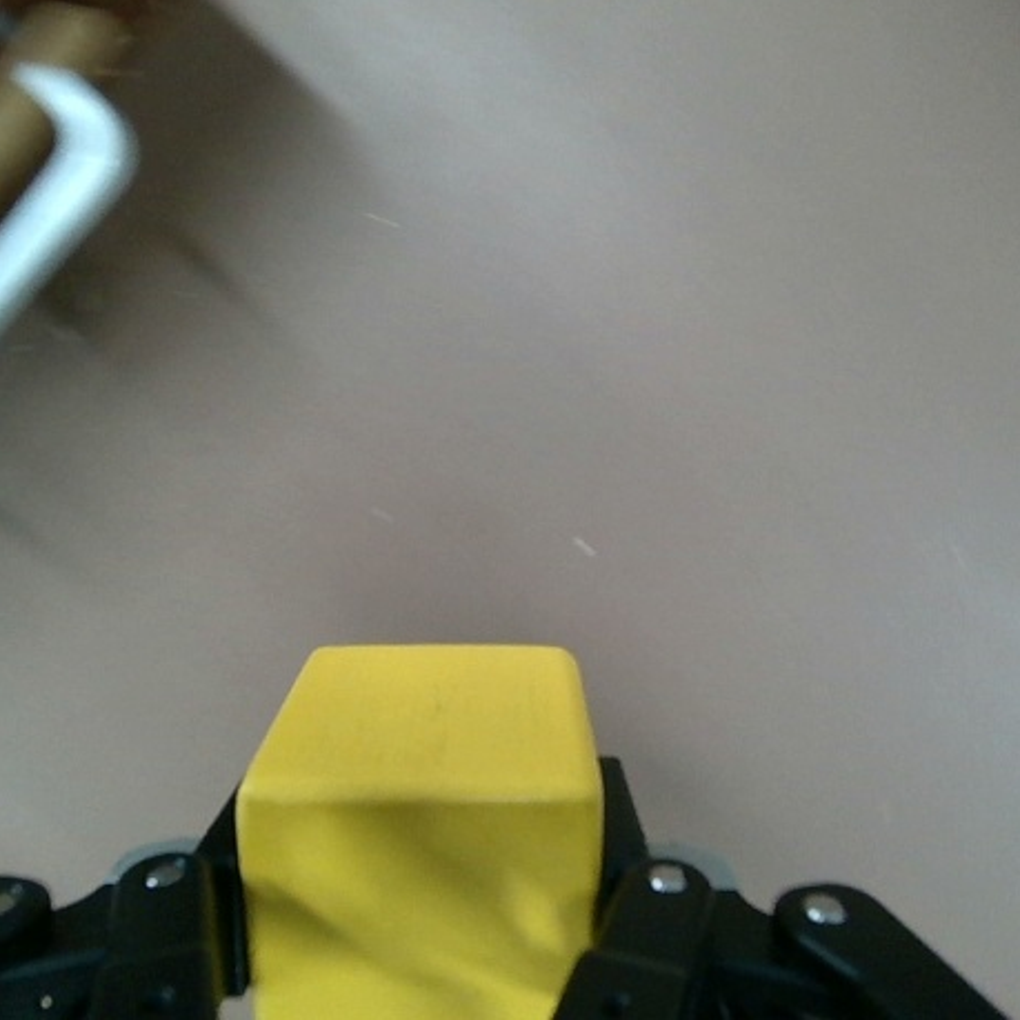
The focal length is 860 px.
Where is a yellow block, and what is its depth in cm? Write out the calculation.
Pixel: (423, 798)
Endpoints: (238, 833), (601, 833)
Span in the image = 601 - 238 = 363 px
Real span ~ 5.0 cm
Distance = focal length * real span / span in the image = 860 * 5.0 / 363 = 11.8 cm
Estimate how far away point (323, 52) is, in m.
0.405
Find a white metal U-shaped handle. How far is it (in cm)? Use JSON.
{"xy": [83, 176], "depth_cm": 26.5}
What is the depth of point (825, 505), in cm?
43.8
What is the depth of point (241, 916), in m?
0.127
